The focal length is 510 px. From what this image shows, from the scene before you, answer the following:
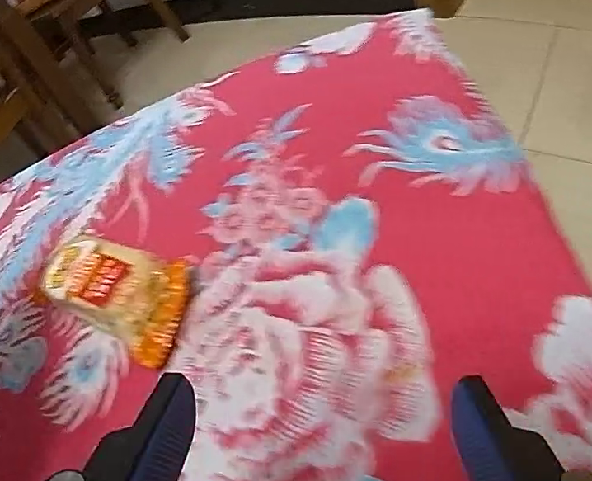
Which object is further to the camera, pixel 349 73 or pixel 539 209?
pixel 349 73

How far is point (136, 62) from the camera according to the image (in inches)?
72.47

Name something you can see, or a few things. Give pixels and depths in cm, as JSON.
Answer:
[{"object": "orange snack packet", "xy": [115, 296], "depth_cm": 22.2}]

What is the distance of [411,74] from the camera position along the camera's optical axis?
0.281 meters

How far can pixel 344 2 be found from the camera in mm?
1456

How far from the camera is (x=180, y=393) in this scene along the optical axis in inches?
4.26

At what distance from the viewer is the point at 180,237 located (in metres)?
0.262

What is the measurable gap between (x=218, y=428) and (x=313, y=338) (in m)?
0.052

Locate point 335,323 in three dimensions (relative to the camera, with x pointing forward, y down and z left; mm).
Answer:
(198, 33, -15)

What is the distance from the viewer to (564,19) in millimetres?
1135

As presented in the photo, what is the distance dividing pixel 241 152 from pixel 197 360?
0.422ft

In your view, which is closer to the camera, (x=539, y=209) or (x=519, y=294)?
(x=519, y=294)

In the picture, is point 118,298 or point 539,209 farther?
point 118,298

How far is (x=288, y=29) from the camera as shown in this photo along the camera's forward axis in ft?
5.112

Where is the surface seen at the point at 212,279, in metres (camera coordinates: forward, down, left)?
(0.235, 0.018, 0.039)

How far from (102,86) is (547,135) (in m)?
1.383

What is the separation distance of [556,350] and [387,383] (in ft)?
0.203

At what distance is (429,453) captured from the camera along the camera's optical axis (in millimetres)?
153
